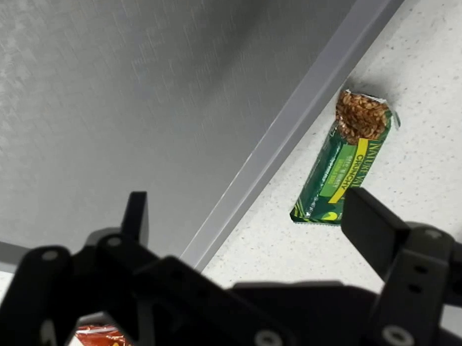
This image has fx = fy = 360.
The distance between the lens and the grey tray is 25.8 cm.
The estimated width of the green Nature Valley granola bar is 4.3 cm.
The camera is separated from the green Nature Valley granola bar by 28.4 cm.
